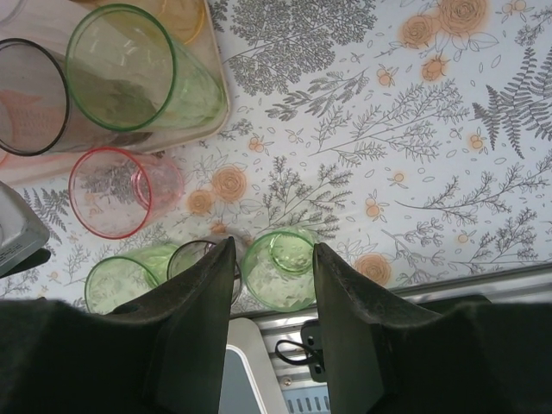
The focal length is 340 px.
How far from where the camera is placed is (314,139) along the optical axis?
352 mm

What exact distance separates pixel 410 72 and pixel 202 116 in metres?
0.205

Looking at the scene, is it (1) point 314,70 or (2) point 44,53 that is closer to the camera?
(2) point 44,53

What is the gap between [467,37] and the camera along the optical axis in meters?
0.315

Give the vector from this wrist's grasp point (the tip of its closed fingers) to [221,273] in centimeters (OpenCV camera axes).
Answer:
(-1.6, 0.3, -4.0)

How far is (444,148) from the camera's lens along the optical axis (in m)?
0.332

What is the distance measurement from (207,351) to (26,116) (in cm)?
26.0

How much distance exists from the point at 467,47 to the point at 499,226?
0.575ft

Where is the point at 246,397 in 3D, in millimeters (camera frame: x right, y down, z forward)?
(-32, 193, 339)

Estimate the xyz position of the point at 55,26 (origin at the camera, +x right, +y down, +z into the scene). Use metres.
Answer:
(-0.236, -0.190, 0.357)

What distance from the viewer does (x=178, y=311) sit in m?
0.072

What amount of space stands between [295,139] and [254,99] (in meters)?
0.060

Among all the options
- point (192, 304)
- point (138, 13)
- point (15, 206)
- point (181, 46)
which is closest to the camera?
point (192, 304)

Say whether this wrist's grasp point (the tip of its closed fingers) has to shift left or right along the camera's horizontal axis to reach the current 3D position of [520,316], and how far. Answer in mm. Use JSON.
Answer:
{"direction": "right", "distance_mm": 27}

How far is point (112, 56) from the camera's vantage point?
26.0 centimetres

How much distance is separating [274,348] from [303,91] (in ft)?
0.949

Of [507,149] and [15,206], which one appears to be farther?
[507,149]

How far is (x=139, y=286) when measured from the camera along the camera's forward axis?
371 mm

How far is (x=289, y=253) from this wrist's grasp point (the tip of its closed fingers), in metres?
0.227

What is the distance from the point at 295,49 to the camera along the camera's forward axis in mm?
342

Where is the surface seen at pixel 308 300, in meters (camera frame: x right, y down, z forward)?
(0.028, 0.088, 0.315)

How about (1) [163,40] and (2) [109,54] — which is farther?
(2) [109,54]

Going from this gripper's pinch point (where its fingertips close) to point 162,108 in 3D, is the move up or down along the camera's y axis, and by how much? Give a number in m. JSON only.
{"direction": "up", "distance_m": 0.084}

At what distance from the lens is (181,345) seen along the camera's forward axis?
0.066 metres

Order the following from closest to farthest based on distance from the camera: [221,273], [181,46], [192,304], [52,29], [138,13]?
[192,304]
[221,273]
[138,13]
[181,46]
[52,29]

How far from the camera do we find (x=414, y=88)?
329 millimetres

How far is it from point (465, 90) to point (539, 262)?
185mm
